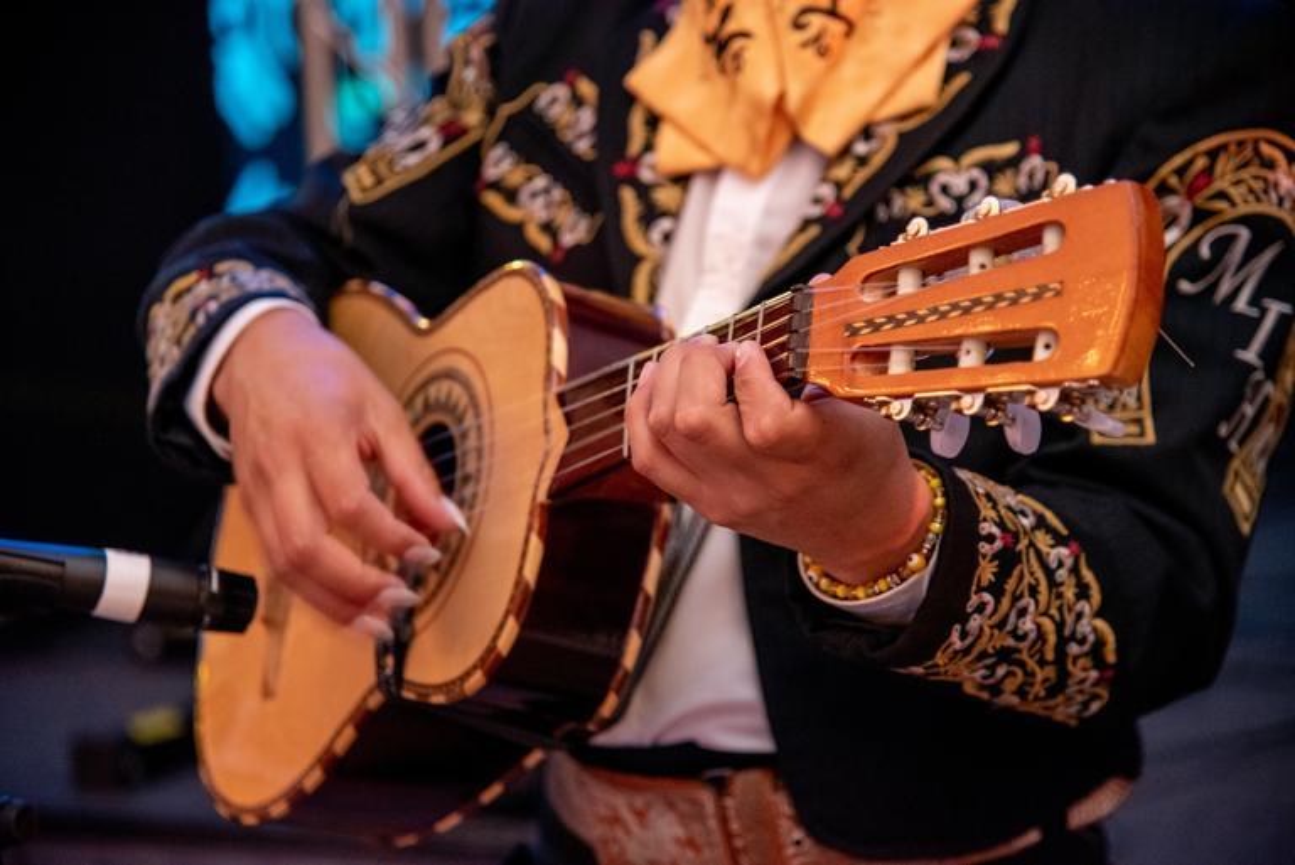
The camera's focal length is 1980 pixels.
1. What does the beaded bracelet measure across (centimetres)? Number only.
7
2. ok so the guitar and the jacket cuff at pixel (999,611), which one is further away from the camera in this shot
guitar
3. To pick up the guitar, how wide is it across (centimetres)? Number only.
24
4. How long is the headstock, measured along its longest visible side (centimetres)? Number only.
16
